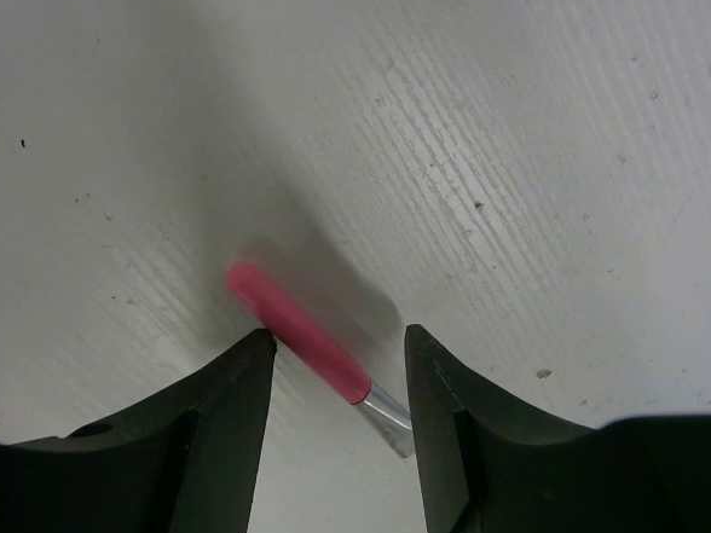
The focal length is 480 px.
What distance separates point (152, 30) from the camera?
116 millimetres

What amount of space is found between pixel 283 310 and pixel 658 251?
0.415ft

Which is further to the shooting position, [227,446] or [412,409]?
[412,409]

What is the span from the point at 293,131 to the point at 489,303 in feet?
0.272

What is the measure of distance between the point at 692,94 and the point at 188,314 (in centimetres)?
16.5

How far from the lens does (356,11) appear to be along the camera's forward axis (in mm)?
121

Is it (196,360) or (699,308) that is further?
(699,308)

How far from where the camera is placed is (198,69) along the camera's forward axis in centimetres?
12.0

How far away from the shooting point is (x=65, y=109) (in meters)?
0.119

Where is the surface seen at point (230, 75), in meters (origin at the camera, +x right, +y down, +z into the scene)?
(-0.032, -0.049, 0.122)

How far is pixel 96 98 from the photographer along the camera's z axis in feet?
0.390

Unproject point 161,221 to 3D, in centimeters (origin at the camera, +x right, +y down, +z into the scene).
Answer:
(-5.4, -1.2, 13.2)

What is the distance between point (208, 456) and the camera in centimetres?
8.4

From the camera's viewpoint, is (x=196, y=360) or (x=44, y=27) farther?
(x=196, y=360)

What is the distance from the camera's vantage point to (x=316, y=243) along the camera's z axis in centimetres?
14.1

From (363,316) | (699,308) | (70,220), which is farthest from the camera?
(699,308)

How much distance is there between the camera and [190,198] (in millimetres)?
131

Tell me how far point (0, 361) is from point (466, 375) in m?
0.133

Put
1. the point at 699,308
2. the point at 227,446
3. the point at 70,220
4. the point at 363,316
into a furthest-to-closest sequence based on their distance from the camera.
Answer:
the point at 699,308 > the point at 363,316 > the point at 70,220 > the point at 227,446

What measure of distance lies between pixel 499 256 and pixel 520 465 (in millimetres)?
112

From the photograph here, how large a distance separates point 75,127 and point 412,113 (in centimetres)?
8.8

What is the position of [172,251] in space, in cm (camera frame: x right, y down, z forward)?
(-5.2, -0.4, 13.5)

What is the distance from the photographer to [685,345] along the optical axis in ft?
0.579
